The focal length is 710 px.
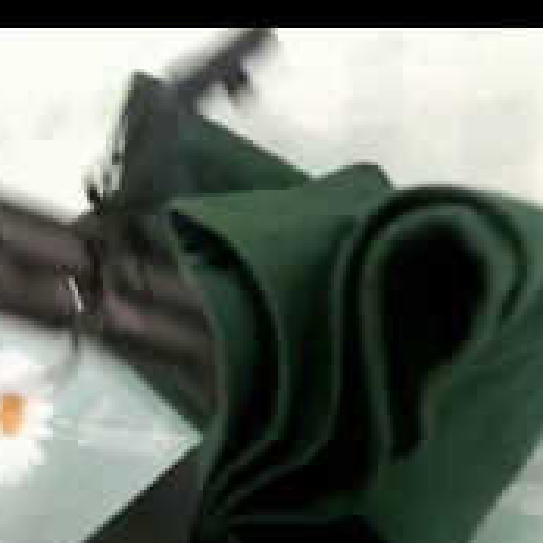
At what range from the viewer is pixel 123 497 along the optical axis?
1.695ft

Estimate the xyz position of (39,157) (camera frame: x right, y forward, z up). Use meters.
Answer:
(-0.211, 0.644, 0.104)

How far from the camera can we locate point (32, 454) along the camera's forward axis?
1.912 ft

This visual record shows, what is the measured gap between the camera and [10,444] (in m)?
0.600

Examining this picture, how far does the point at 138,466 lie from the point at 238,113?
267 mm

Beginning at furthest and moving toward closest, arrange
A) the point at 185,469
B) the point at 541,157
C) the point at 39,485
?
1. the point at 39,485
2. the point at 541,157
3. the point at 185,469

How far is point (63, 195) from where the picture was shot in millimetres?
614

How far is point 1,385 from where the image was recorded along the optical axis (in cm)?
62.3

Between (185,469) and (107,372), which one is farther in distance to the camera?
(107,372)

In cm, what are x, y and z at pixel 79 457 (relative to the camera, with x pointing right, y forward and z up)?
(-15.3, 55.0, -14.8)

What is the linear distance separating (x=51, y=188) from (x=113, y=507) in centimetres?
28.3

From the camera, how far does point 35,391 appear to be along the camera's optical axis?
0.595 meters

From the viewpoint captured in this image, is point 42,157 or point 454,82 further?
point 42,157

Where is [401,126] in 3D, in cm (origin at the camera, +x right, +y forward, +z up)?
(7.8, 45.2, 8.8)

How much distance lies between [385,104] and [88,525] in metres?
0.373

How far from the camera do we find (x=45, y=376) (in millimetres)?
593

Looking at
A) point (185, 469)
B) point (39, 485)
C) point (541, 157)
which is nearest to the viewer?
point (185, 469)

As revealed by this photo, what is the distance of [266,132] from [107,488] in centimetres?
28.9

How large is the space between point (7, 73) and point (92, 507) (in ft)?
1.393

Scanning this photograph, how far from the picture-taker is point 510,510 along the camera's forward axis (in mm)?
375

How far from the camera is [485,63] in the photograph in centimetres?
43.1

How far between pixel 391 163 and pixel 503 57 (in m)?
0.082
